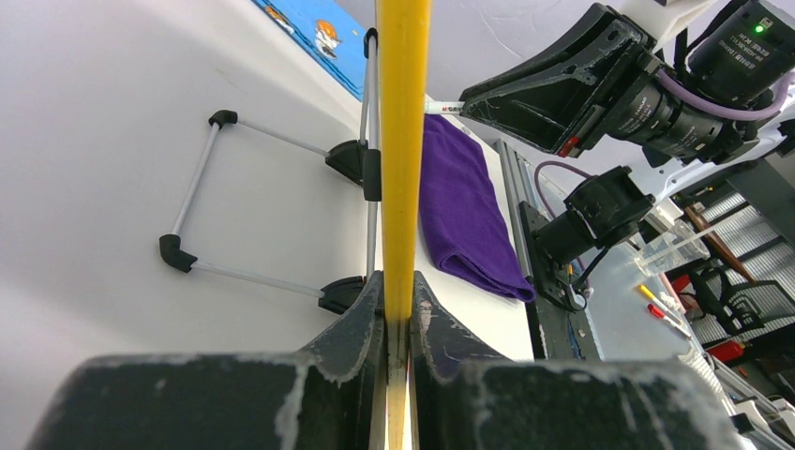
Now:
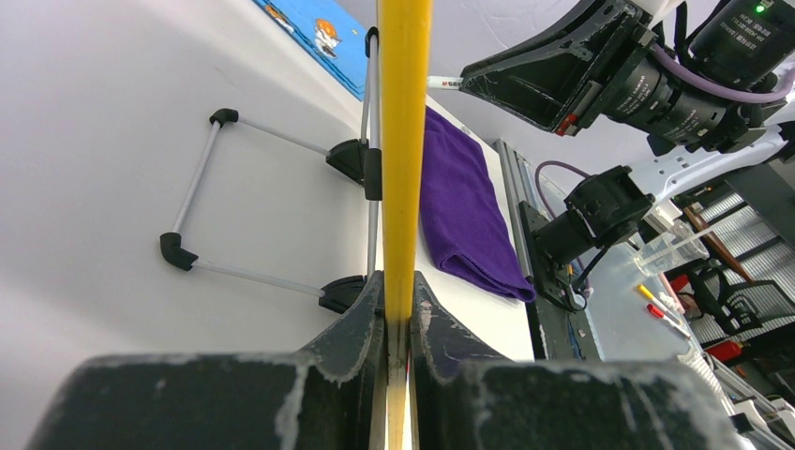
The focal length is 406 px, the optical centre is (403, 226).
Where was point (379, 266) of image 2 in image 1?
[378, 266]
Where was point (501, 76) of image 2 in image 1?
moved
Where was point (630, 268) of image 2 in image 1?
[631, 268]
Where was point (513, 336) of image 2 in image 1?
[512, 335]
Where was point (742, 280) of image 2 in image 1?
[744, 280]
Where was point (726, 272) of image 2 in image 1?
[727, 272]
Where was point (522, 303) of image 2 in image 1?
[522, 303]
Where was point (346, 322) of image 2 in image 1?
on the gripper
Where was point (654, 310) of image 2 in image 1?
[655, 310]
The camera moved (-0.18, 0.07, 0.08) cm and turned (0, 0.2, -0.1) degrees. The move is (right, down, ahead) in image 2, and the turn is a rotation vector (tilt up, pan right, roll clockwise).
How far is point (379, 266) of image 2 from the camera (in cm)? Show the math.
In image 1: (378, 266)
Lens distortion: small
Corrected for the turn = (378, 266) rotated by (0, -0.2, 0.1) degrees = (377, 266)
Disparity in x = 377 - 379 = -2 px, too small to triangulate
Depth ≈ 34.5 cm
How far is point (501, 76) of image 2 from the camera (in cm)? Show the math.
In image 1: it moved, so can't triangulate
Depth ≈ 31.3 cm
